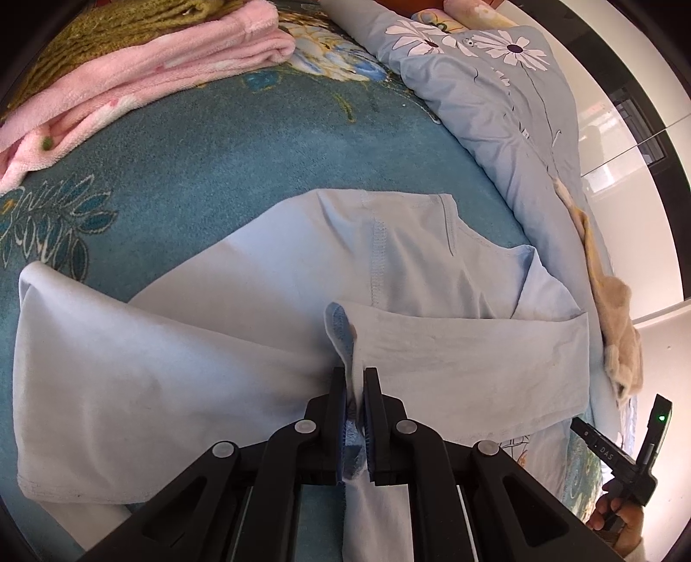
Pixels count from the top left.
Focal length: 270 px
Operator: Distance of the surface at [281, 369] from the lens?
Robot: About 4.3 inches
Operator: The surface at [474, 285] — depth?
Robot: About 7.5 inches
Operator: Find the distance between the light blue T-shirt at [268, 311] and the camera.
Robot: About 4.6 inches
Operator: Depth to the pale blue duvet at [497, 100], please.
Robot: About 12.1 inches
